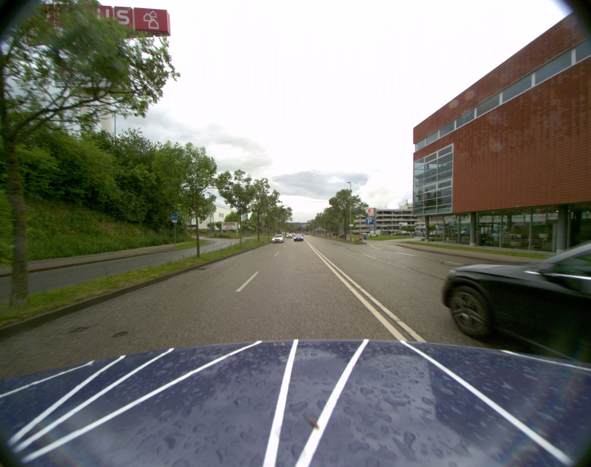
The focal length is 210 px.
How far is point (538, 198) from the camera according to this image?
55.8 ft

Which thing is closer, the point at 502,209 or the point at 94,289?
the point at 94,289

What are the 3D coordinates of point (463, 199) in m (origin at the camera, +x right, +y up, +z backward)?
(19.22, 4.16, -23.94)

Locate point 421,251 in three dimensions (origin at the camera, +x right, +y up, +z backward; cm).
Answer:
(1155, -149, -1917)

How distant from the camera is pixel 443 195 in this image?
28.6 metres

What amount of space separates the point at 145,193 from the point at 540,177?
1411 inches

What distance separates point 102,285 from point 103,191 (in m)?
13.6

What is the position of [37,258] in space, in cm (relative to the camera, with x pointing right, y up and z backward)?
(-1301, -113, -1042)

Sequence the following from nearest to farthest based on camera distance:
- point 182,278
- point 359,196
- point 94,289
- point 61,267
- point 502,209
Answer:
point 94,289
point 182,278
point 61,267
point 502,209
point 359,196

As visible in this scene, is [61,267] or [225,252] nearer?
[61,267]

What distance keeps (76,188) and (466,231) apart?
3889cm

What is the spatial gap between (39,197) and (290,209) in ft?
163

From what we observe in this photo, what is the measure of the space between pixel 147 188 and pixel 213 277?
19.5m

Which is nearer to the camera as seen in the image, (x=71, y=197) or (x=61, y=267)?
(x=61, y=267)

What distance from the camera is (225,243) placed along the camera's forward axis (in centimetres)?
2696

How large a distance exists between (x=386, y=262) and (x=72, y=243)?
1909 cm

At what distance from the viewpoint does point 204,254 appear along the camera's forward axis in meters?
14.3

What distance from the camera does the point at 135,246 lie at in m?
17.5

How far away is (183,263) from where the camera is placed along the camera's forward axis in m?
10.6

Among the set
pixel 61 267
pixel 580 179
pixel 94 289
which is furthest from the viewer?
pixel 580 179

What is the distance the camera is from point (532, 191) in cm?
1738

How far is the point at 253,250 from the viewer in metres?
22.1

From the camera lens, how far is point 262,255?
52.6ft
